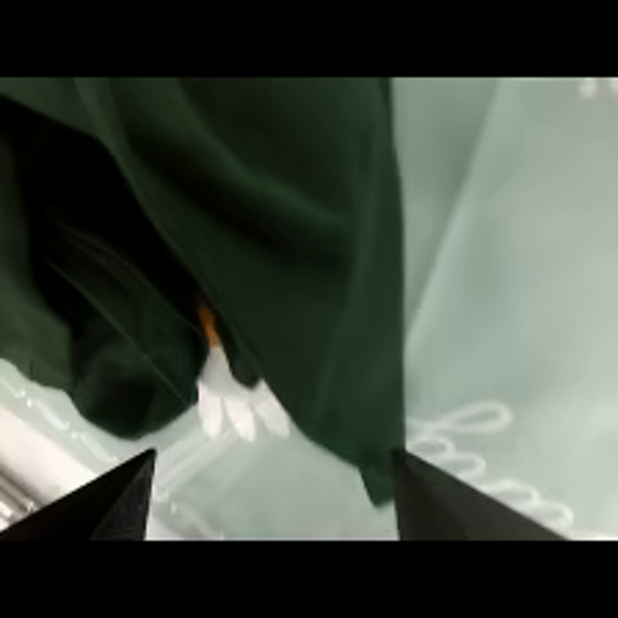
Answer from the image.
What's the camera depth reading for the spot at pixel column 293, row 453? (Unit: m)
0.27 m
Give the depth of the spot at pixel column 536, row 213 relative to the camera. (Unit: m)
0.18 m
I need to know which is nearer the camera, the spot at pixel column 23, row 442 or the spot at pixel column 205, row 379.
the spot at pixel column 205, row 379
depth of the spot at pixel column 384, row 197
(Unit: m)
0.19 m
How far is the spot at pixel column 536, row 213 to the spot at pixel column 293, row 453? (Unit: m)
0.14 m
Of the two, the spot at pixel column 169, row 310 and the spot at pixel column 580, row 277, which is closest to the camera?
the spot at pixel column 580, row 277
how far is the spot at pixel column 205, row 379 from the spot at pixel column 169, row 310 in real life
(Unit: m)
0.04 m
